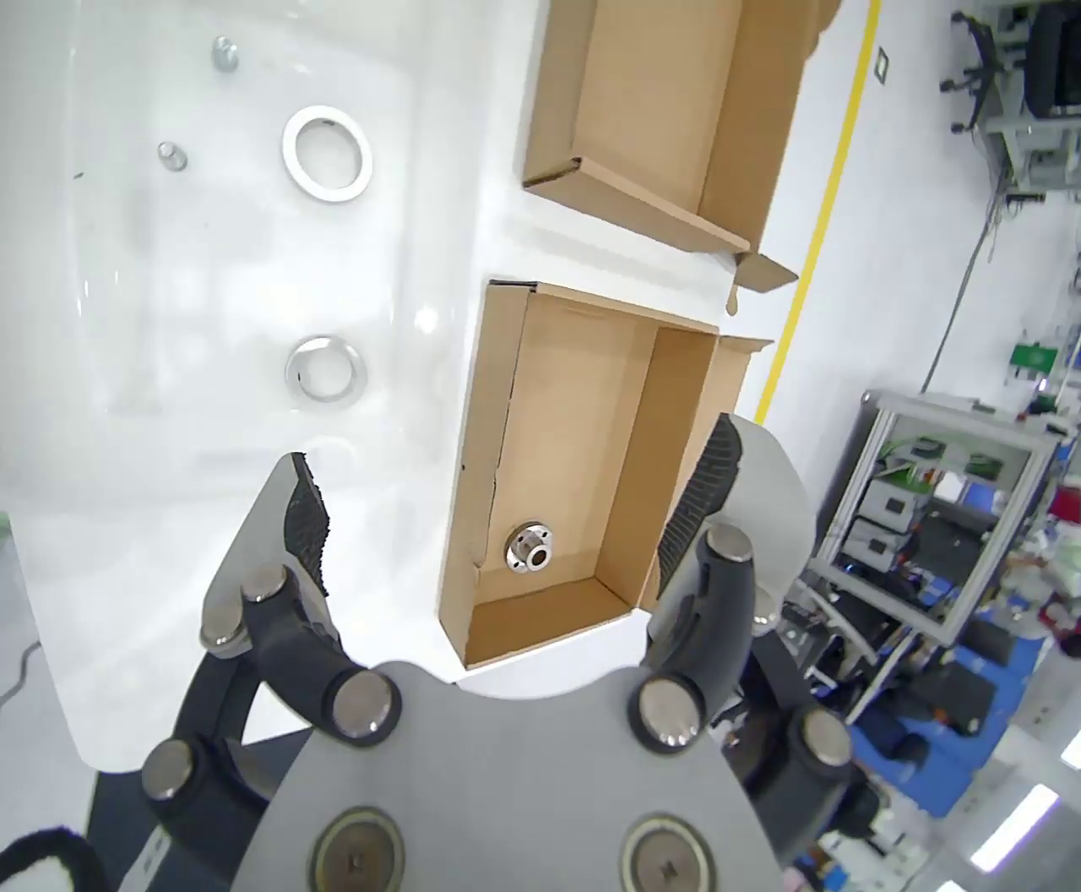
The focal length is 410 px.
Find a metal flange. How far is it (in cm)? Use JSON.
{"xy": [526, 547], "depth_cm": 40.6}
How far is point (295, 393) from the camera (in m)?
0.273
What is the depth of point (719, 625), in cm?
6.9
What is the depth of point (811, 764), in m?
0.059
